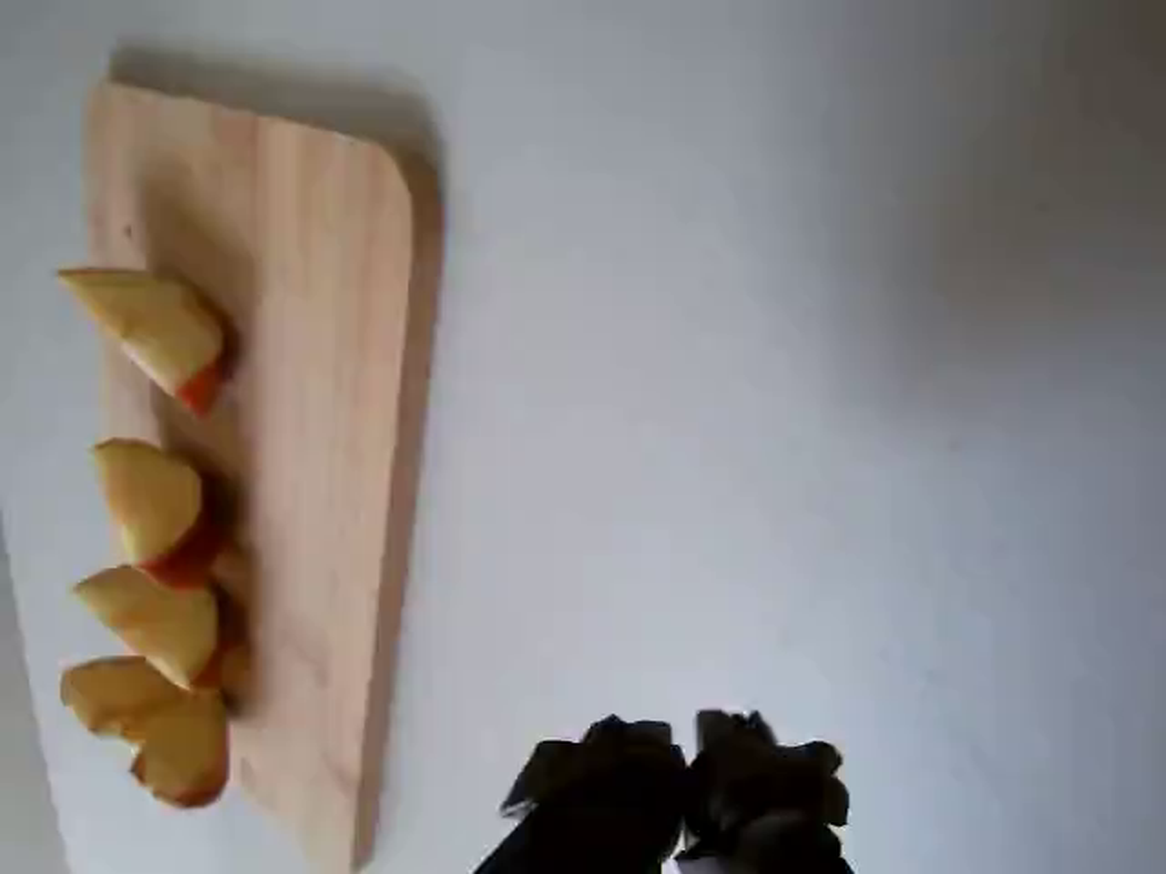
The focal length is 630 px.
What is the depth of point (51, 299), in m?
0.264
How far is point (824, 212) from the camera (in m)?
0.104
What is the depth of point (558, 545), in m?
0.152
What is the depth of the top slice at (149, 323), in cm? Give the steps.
Physical size ≈ 2.8 cm
Opposite edges: (123, 350), (190, 283)
Apparent size = √((190 − 123)² + (350 − 283)²) = 95 px
Depth = focal length × physical size / apparent size = 630 × 2.8 / 95 = 18.6 cm
